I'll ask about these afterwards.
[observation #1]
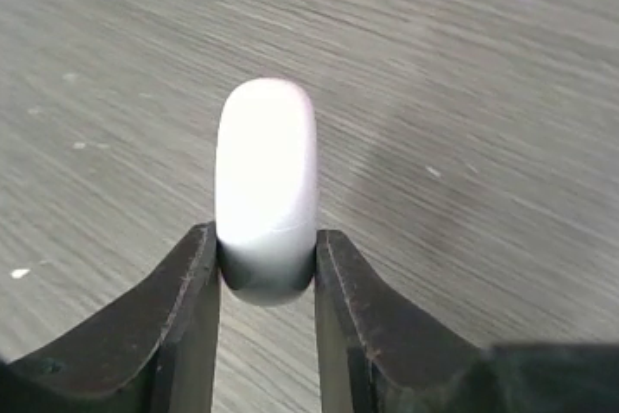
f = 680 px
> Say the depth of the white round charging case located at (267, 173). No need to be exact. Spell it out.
one hundred thirty millimetres
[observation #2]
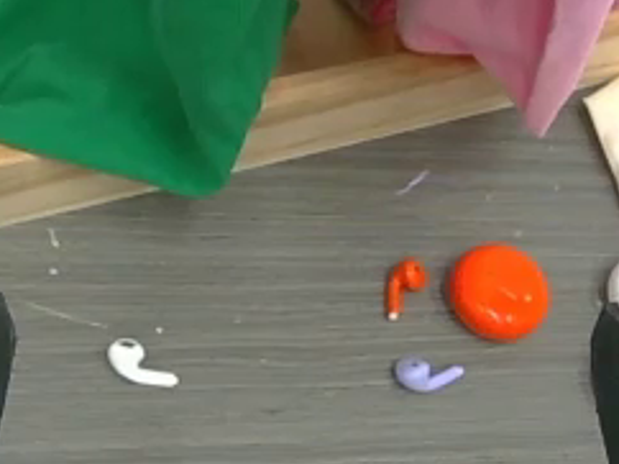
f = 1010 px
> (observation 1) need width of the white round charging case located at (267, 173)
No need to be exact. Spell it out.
twenty millimetres
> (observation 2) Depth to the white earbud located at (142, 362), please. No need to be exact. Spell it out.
four hundred forty-one millimetres
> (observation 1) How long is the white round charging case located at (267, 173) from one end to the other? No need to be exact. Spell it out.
forty-six millimetres
